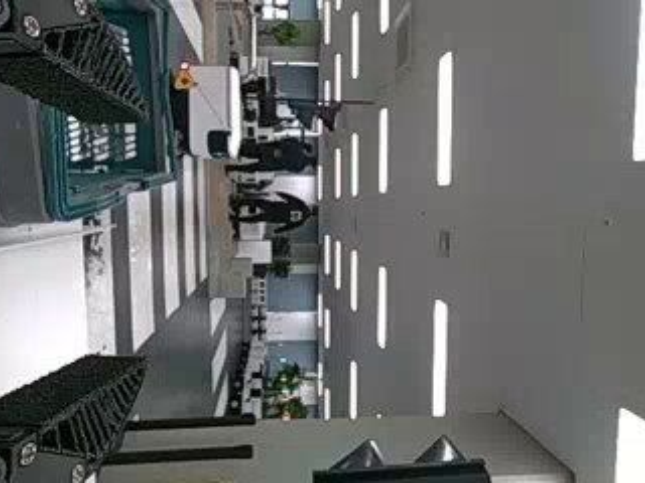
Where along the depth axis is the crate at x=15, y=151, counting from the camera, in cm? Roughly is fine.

23 cm.

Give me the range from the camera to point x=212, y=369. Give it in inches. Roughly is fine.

Looks like 268 in.

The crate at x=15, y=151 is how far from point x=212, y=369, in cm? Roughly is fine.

About 708 cm.

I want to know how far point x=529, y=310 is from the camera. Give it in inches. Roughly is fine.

About 116 in.

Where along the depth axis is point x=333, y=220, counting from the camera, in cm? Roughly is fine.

Depth: 1071 cm.

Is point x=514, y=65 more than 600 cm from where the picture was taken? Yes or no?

no

